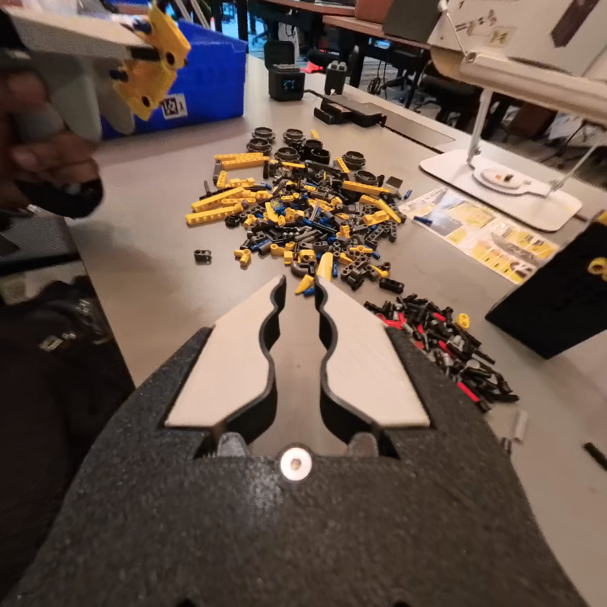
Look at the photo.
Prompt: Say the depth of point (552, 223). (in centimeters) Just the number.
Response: 36.1

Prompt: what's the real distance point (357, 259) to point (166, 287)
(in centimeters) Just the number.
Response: 17.7

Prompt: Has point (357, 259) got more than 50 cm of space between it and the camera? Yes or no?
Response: no

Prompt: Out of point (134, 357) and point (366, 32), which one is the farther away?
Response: point (366, 32)

